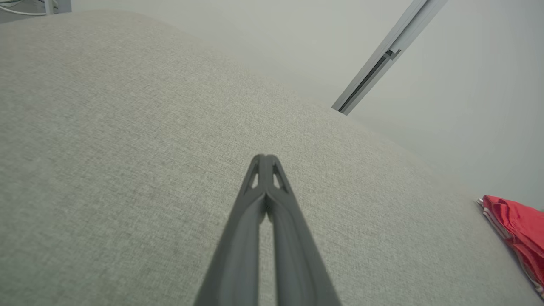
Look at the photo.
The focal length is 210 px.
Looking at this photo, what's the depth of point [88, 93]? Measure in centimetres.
18.7 cm.

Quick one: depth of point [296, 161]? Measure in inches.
9.5 in.

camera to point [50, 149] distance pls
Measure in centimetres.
14.0 cm.

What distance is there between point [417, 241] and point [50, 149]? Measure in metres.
0.365 m.

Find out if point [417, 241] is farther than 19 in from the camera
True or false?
False.

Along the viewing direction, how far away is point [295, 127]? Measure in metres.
0.298 m.

